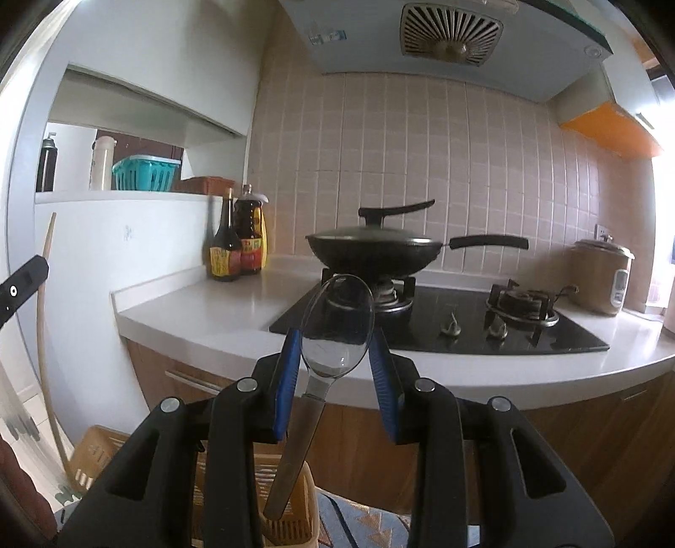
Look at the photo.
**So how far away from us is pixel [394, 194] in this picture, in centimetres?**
80.9 cm or so.

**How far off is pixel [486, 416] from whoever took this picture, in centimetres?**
6.5 cm, roughly.

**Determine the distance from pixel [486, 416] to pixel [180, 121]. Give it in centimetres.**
Estimated: 90.7 cm.

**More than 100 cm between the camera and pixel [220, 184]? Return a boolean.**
False

